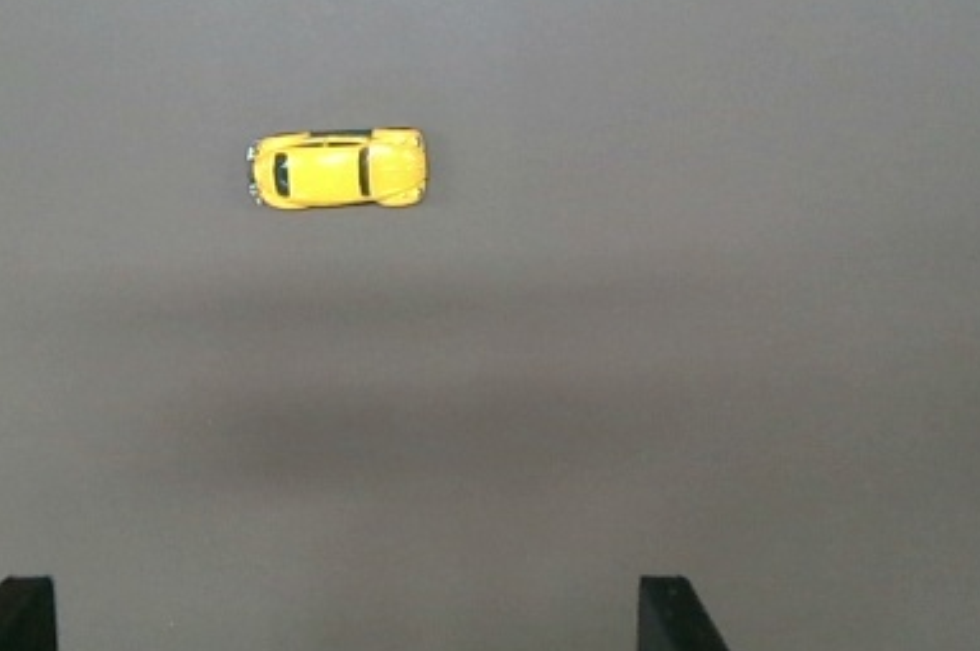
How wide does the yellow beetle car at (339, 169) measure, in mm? ~44 mm.
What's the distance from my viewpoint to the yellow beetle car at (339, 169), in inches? ~23.1 in.
